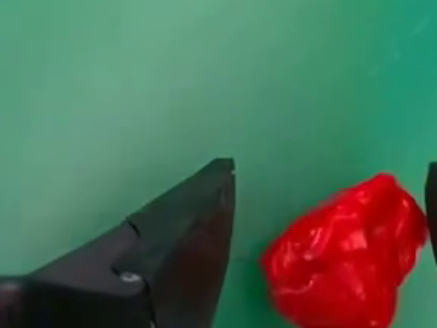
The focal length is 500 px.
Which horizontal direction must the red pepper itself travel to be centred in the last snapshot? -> left
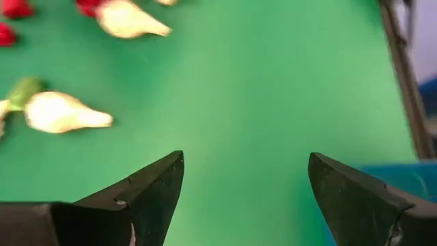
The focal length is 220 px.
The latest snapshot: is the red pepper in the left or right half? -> left
